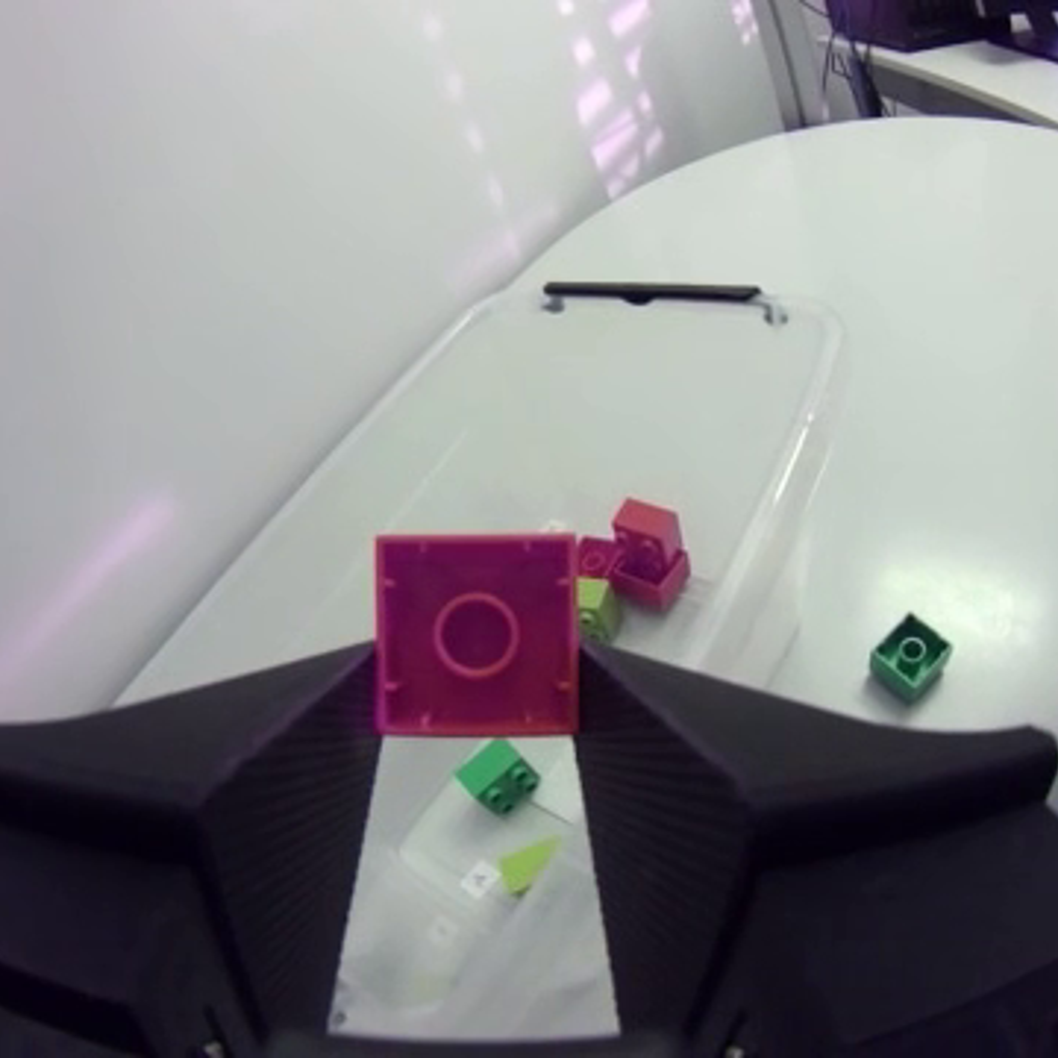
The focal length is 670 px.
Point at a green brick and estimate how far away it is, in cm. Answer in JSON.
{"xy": [912, 659], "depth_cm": 26.8}
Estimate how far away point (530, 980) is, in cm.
11.8
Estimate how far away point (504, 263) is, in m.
0.75
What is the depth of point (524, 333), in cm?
32.8
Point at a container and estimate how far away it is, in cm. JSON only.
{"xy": [742, 351], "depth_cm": 25.5}
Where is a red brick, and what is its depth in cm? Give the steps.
Location: (480, 630)
Edges: (374, 634), (577, 634)
Size in the image = 577 - 374 = 203 px
Real size ~ 3.2 cm
Distance = focal length * real size / size in the image = 670 * 3.2 / 203 = 10.6 cm
